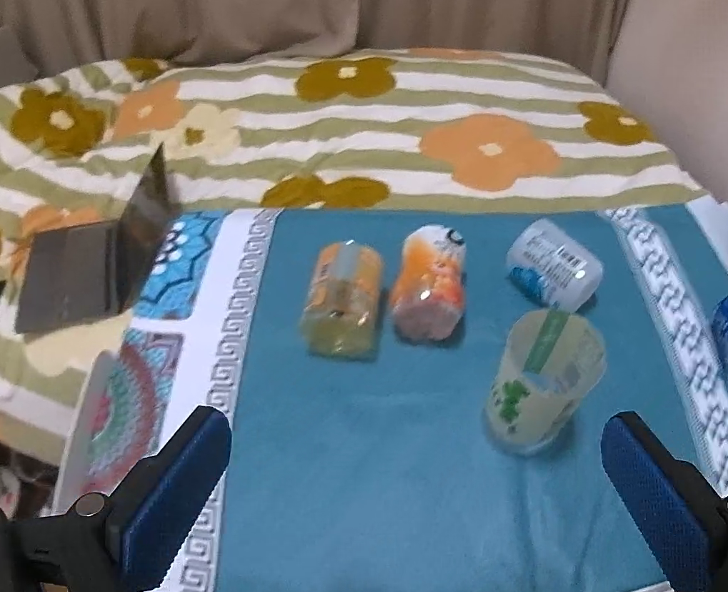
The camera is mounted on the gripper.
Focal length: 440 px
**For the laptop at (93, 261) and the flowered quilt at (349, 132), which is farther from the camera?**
Comparing how far the laptop at (93, 261) and the flowered quilt at (349, 132) are from the camera, the farther is the flowered quilt.

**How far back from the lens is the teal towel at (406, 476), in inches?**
The teal towel at (406, 476) lies at roughly 12.0 inches from the camera.

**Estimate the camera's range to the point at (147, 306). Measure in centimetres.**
The point at (147, 306) lies at roughly 41.4 centimetres from the camera.

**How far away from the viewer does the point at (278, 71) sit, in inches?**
The point at (278, 71) sits 43.8 inches from the camera.

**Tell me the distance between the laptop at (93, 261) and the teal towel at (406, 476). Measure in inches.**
The direct distance between the laptop at (93, 261) and the teal towel at (406, 476) works out to 29.0 inches.

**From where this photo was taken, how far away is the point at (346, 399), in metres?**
In this image, the depth of the point at (346, 399) is roughly 0.349 metres.

